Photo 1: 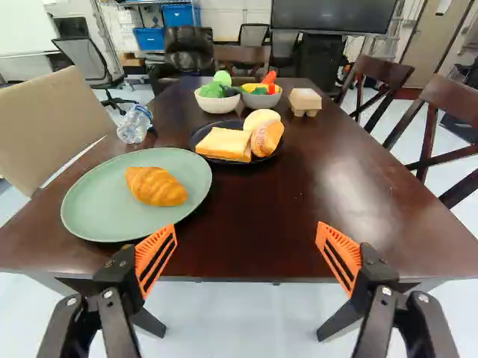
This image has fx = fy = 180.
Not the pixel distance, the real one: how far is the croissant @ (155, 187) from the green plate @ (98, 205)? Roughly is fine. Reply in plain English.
About 11 centimetres apart.
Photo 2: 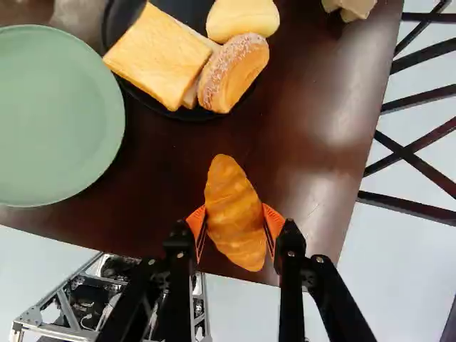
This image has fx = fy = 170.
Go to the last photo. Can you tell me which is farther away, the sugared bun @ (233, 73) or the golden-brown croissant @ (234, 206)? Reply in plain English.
That would be the sugared bun.
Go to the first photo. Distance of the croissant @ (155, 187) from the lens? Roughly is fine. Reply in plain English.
It's roughly 30 centimetres from the lens.
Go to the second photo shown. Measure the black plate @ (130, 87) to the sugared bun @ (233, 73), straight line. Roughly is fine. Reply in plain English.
It comes to 15 centimetres.
